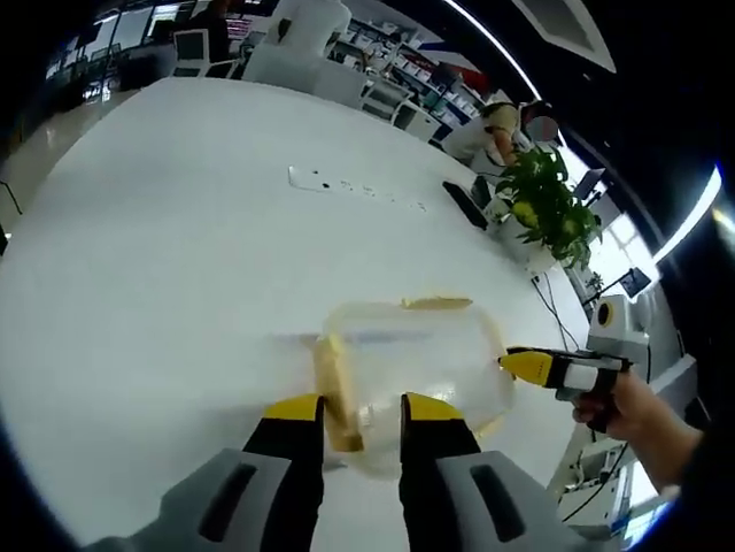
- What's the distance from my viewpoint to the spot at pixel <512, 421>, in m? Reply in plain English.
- From where the picture was taken, the spot at pixel <512, 421> is about 0.258 m away.
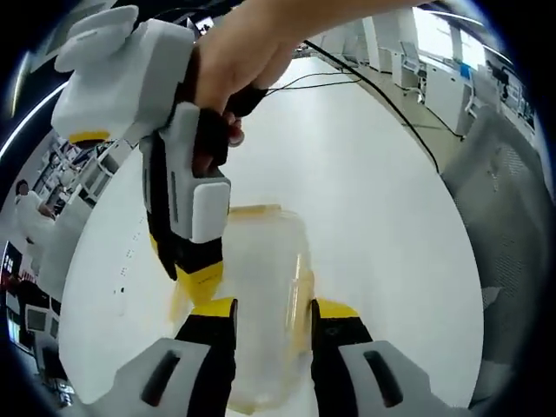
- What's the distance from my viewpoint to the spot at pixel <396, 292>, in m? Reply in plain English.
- From where the picture was taken, the spot at pixel <396, 292> is about 0.152 m away.
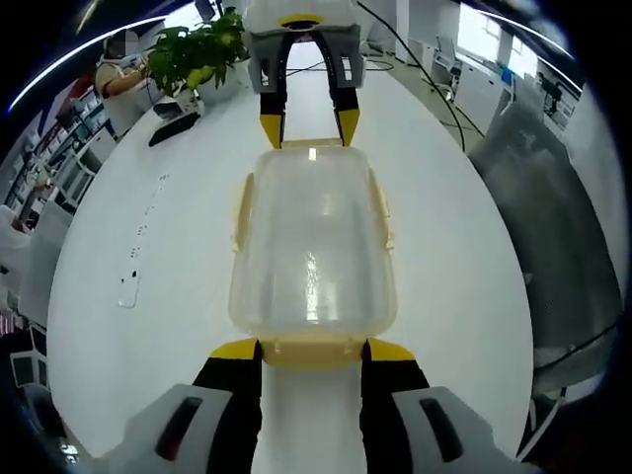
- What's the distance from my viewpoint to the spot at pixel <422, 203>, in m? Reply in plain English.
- From where the picture was taken, the spot at pixel <422, 203> is about 0.245 m away.
